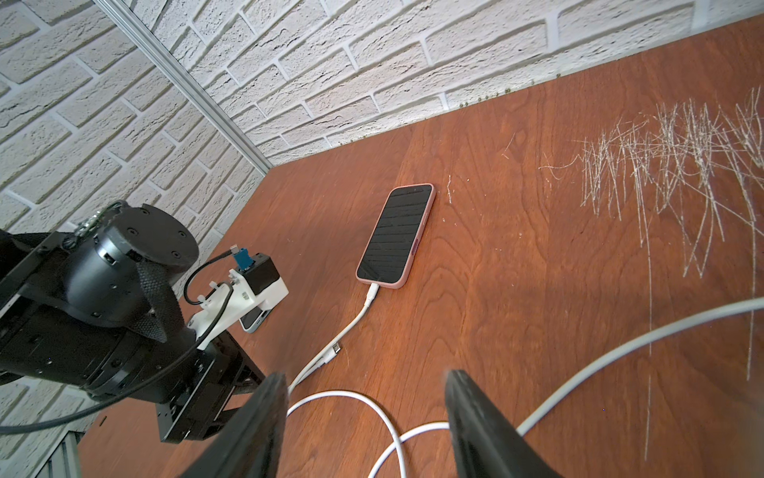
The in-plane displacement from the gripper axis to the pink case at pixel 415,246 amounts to 55 mm to the right and 73 mm down.
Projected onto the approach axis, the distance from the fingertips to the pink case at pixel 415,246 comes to 230 mm.
